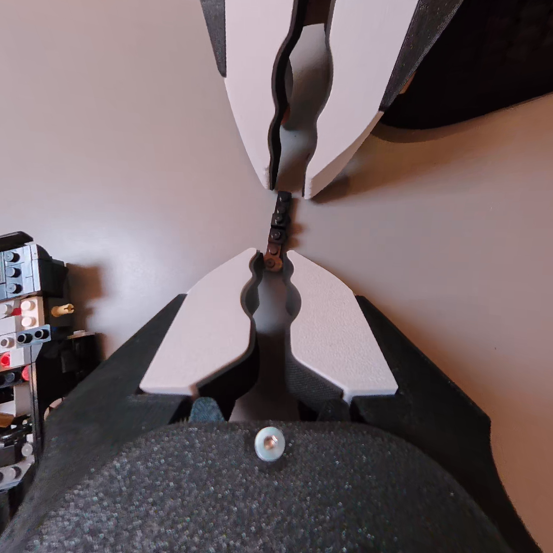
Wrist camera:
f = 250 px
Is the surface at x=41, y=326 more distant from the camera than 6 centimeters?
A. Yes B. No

A.

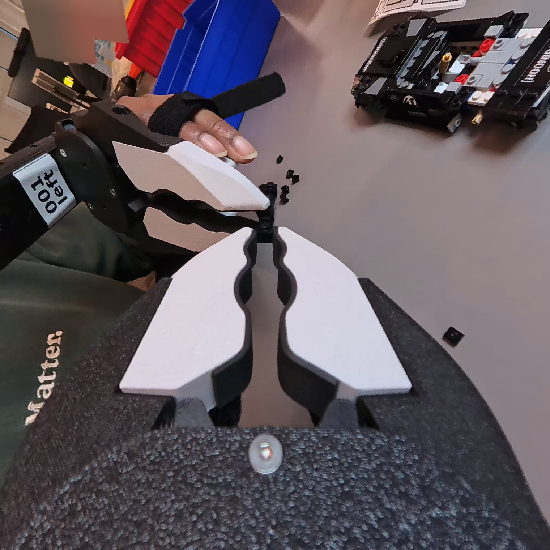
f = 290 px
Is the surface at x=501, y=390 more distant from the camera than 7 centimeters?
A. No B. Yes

B.

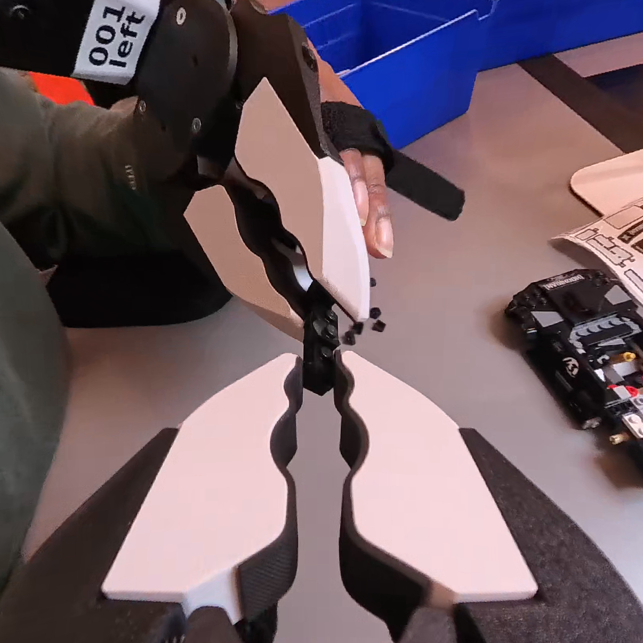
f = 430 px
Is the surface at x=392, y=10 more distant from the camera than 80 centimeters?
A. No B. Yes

A.

